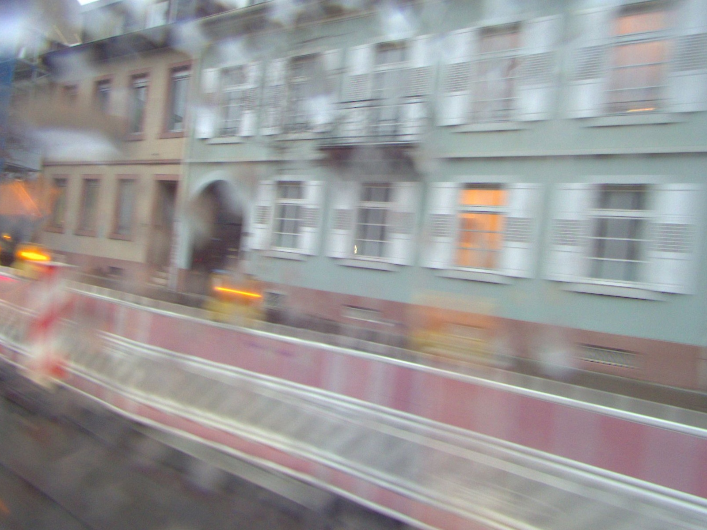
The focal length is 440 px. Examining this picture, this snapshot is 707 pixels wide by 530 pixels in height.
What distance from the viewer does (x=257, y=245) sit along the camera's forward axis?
12.9 meters

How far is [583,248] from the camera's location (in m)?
8.89

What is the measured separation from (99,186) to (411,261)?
1316 cm

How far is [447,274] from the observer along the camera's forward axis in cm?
1016

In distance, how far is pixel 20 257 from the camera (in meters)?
3.95

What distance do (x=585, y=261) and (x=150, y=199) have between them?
1371cm

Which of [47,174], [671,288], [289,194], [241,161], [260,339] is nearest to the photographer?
[260,339]

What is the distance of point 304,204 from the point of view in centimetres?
1227

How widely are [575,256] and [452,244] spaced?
8.51ft

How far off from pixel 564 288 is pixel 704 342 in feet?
8.11

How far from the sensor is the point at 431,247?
1039cm

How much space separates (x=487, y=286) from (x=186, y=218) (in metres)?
9.98

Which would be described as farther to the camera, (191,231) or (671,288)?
(191,231)

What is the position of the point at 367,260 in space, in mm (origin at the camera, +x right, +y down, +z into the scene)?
(376, -103, 11440)

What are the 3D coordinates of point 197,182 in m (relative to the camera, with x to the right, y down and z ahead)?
(-5.11, -2.59, 14.39)

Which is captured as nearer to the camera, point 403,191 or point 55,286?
point 55,286

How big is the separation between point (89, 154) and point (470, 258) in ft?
51.1

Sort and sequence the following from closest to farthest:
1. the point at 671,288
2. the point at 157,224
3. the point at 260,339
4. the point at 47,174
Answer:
the point at 260,339, the point at 671,288, the point at 157,224, the point at 47,174

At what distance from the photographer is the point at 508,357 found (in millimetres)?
9169

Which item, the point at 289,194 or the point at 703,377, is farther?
the point at 289,194

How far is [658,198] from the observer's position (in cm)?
837

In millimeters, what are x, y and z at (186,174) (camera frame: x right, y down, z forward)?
(-5578, -2899, 14635)

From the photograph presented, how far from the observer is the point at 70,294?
13.7 feet
